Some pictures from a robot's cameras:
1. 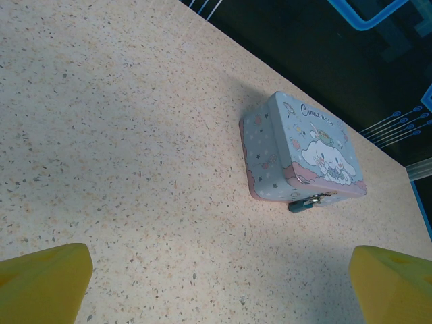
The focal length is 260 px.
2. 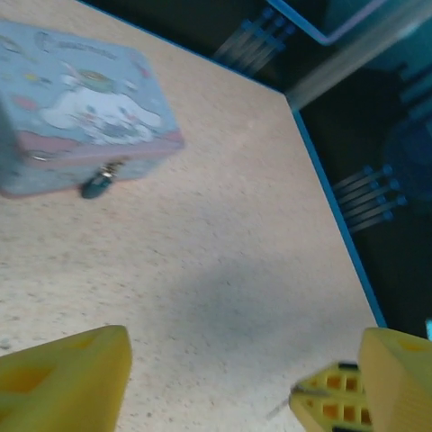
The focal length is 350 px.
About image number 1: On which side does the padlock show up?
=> right
